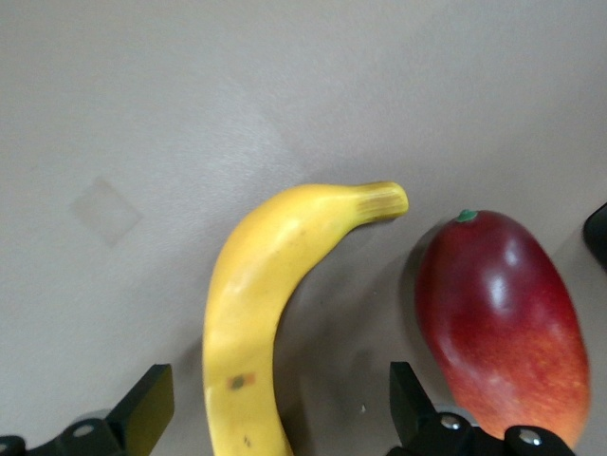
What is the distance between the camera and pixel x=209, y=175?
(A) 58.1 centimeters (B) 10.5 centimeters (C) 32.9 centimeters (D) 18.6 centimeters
D
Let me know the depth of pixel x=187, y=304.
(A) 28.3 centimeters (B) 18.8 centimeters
B
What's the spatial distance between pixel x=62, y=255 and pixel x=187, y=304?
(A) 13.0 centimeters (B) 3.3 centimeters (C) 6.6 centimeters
C
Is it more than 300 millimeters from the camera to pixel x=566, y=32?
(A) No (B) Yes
A
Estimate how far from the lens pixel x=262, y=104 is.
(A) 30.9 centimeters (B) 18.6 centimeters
B
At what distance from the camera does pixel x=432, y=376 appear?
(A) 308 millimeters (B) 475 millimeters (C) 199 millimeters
C
